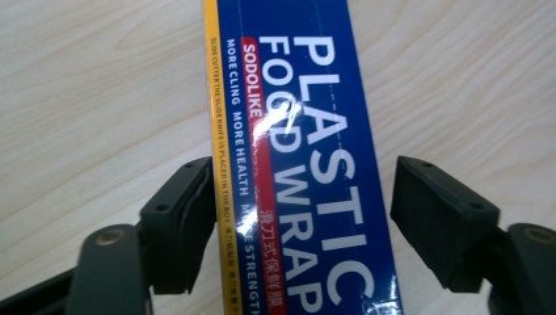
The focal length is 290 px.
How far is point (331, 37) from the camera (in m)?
0.092
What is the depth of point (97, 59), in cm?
13.7
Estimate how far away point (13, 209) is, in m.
0.121
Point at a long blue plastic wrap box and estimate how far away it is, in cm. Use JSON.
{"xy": [308, 163], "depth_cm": 8.3}
